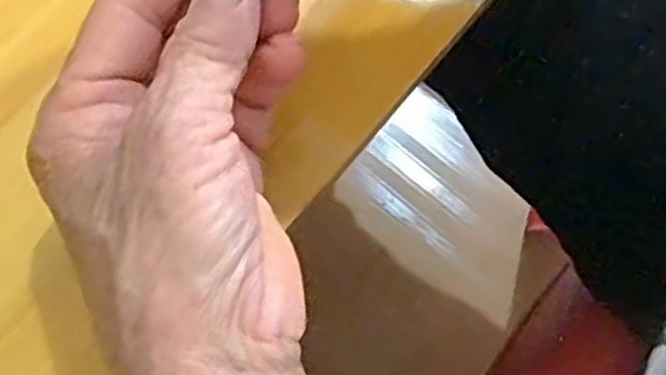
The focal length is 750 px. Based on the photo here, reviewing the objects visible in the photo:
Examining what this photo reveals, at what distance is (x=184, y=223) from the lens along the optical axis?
172 millimetres

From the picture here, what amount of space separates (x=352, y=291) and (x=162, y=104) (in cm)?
58.7

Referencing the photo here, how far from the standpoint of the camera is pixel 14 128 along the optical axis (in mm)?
266

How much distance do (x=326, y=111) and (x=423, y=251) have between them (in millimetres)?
510

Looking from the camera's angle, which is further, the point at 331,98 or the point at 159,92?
the point at 331,98

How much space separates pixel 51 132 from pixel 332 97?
0.355ft

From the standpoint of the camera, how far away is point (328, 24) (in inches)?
10.71

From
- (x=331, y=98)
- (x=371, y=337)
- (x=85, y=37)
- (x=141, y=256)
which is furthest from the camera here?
(x=371, y=337)

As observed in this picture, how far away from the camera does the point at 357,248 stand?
758mm

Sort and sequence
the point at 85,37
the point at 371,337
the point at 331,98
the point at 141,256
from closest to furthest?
the point at 141,256 < the point at 85,37 < the point at 331,98 < the point at 371,337

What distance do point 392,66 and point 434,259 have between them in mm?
504

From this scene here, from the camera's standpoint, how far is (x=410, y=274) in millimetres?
756

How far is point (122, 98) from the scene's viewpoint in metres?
0.20

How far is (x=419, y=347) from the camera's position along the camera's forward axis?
29.10 inches

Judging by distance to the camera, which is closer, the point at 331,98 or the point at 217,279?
the point at 217,279

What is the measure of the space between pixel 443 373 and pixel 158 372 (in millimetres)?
596

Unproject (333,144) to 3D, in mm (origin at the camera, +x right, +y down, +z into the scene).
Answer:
(0, -15, 270)

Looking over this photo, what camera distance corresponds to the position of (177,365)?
17.1 cm

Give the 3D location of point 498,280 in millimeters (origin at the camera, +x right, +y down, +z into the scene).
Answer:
(160, 90, 760)

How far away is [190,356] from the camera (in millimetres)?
172

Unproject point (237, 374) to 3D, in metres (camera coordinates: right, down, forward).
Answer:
(-0.023, 0.044, 0.178)

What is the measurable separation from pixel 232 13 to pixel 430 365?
59.1cm

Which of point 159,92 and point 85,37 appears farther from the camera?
point 85,37
